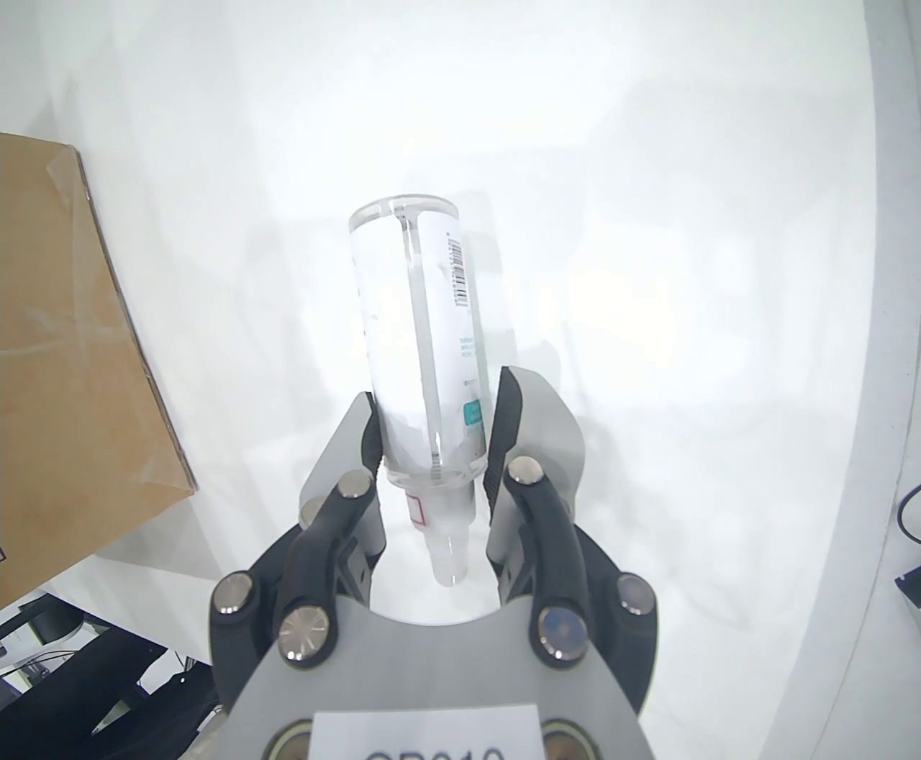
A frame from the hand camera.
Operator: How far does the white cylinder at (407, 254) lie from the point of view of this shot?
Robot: Roughly 95 mm
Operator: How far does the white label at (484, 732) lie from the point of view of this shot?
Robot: Roughly 46 mm
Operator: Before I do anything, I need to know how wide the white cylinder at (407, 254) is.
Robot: Roughly 33 mm
